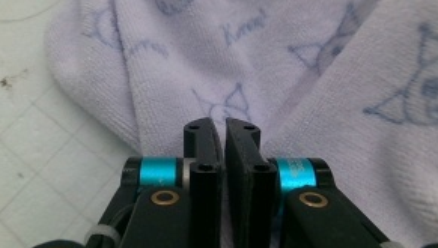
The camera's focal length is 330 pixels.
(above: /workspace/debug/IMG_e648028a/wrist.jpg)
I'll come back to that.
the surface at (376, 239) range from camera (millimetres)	68
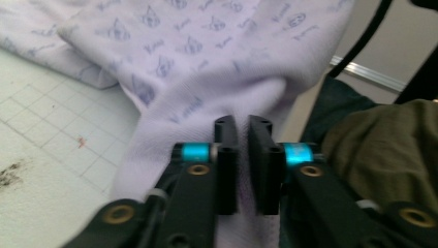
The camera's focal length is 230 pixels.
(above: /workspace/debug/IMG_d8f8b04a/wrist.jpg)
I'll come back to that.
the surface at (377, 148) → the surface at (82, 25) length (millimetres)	320
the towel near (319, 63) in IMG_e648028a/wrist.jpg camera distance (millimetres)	137
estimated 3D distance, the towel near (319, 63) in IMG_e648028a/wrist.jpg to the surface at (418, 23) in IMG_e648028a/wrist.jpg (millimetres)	35
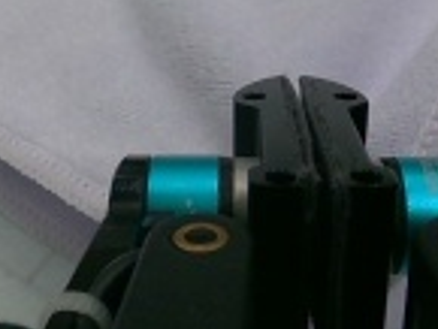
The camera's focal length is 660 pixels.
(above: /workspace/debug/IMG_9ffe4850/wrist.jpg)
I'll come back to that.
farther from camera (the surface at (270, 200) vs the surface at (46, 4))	surface at (46, 4)
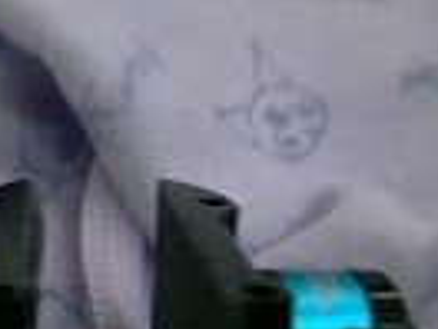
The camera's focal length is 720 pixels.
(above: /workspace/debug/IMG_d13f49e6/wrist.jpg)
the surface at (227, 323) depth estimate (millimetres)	77
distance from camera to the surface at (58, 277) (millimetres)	125
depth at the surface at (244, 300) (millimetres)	77
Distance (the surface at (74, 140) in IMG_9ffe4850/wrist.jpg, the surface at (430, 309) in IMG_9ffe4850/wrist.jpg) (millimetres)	131
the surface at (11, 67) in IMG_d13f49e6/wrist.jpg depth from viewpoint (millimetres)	127
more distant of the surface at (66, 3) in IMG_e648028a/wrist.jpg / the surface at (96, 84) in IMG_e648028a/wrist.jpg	surface at (66, 3) in IMG_e648028a/wrist.jpg
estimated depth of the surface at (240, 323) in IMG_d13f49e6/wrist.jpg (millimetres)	77
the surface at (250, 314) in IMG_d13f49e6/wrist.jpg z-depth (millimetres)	77
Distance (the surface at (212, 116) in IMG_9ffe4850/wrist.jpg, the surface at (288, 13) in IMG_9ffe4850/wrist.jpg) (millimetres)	45
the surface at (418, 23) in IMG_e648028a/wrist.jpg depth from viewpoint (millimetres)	120
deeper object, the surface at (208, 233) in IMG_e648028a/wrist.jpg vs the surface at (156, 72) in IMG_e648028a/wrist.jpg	surface at (156, 72) in IMG_e648028a/wrist.jpg
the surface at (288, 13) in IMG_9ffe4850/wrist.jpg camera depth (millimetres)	203
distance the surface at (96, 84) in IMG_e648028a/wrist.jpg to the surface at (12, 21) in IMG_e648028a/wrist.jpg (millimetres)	72
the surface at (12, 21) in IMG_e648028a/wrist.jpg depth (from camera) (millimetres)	147
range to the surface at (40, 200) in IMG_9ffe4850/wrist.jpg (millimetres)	175
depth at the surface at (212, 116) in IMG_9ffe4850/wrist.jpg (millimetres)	185
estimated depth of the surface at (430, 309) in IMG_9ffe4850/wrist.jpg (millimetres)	70
